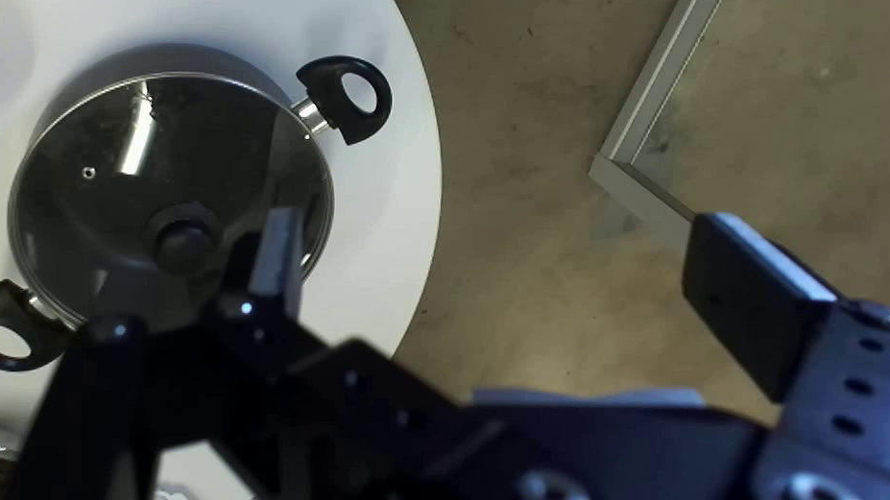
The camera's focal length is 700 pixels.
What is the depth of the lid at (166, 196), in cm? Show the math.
Actual span ≈ 24.0 cm
Edge pixels: (18, 264), (308, 132)
Span in the image = √((308 − 18)² + (264 − 132)²) = 319 px
Depth = focal length × actual span / span in the image = 700 × 24.0 / 319 = 52.7 cm
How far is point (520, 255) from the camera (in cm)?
189.8
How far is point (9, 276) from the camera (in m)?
0.652
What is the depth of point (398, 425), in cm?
8.5
